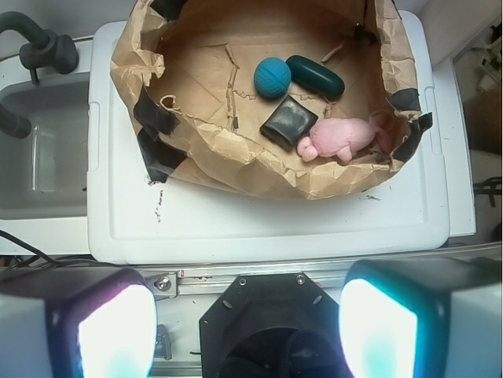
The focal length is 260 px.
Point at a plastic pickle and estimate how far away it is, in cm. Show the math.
Position in the image: (315, 75)
Edge pixels: (287, 65), (344, 91)
Apparent size = √((344 − 287)² + (91 − 65)²) = 63 px
Actual size ≈ 7.0 cm
Distance from the camera = focal length × actual size ÷ apparent size = 260 × 7.0 ÷ 63 = 28.9 cm
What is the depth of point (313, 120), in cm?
28.6
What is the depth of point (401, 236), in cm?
28.8
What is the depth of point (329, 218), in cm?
29.2
